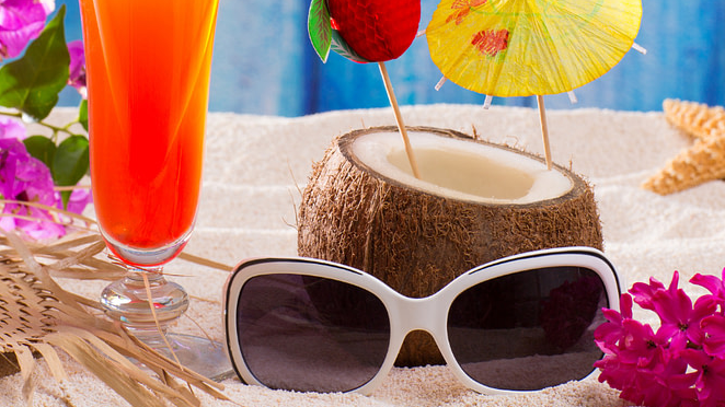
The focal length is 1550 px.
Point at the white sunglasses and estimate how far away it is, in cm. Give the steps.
Position in the image: (460, 316)
Endpoints: (227, 329), (618, 303)
Apparent size = sqrt((618 - 227)**2 + (329 - 303)**2) = 392 px
True size ~ 14.5 cm
Depth = focal length * true size / apparent size = 1550 * 14.5 / 392 = 57.3 cm
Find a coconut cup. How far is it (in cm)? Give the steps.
Position in the image: (436, 211)
Endpoints: (300, 213), (596, 207)
Apparent size = sqrt((596 - 300)**2 + (213 - 207)**2) = 296 px
True size ~ 11.1 cm
Depth = focal length * true size / apparent size = 1550 * 11.1 / 296 = 58.1 cm
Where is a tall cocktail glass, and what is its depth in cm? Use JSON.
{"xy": [150, 65], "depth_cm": 60.3}
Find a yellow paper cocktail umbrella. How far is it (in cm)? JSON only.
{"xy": [537, 22], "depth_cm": 59.5}
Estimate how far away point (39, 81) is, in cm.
67.1
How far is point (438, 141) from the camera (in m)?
0.630
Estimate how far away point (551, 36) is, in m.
0.591
